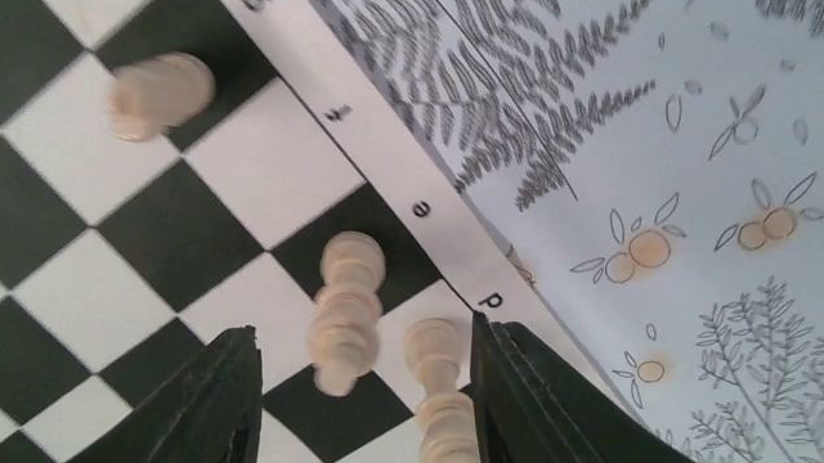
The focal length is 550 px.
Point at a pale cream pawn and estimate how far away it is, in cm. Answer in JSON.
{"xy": [341, 341], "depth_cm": 11.7}
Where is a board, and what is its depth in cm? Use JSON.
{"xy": [46, 252], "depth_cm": 16.6}
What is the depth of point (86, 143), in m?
0.156
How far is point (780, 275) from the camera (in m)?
0.163
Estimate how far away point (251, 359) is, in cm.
9.0
